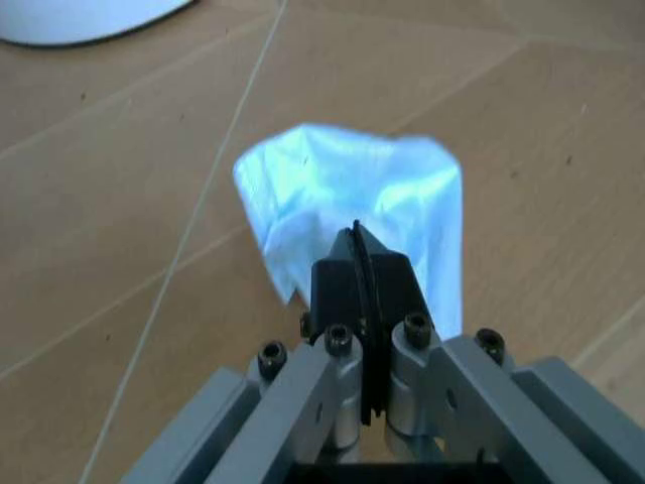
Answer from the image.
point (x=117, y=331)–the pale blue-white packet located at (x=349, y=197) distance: 13.7 centimetres
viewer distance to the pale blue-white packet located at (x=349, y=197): 14.6 centimetres
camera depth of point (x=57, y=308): 18.3 centimetres
